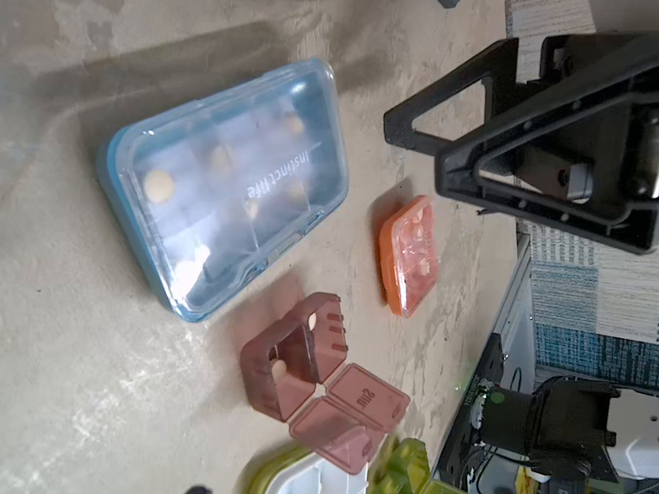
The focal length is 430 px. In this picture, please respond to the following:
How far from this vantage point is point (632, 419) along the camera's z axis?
383 mm

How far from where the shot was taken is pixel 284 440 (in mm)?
226

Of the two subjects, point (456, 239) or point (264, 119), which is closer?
point (264, 119)

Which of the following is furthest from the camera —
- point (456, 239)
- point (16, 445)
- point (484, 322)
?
point (484, 322)

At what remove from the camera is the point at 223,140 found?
171mm

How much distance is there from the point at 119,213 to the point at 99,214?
0.011 metres

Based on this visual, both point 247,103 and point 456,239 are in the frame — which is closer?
point 247,103

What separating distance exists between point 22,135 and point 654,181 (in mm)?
194

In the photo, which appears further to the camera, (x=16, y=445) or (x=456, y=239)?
(x=456, y=239)

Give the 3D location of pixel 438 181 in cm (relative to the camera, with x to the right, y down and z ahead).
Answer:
(3.8, -2.1, 15.0)

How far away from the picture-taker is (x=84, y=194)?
14.0 centimetres

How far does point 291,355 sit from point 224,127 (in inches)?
3.97

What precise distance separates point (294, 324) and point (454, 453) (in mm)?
326

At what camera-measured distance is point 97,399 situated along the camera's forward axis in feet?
0.480

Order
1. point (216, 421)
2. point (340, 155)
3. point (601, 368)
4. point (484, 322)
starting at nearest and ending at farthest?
point (216, 421), point (340, 155), point (484, 322), point (601, 368)

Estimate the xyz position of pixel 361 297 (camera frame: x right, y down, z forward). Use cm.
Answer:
(2.1, 3.1, 28.0)

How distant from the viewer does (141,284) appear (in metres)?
0.158

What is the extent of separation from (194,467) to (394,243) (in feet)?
0.547

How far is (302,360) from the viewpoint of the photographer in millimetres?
208

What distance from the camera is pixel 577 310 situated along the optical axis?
711mm

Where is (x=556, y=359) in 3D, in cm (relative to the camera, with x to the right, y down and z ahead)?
(42.9, 19.9, 78.5)

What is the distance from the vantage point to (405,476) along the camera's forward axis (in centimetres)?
31.0

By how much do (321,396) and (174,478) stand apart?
0.234ft
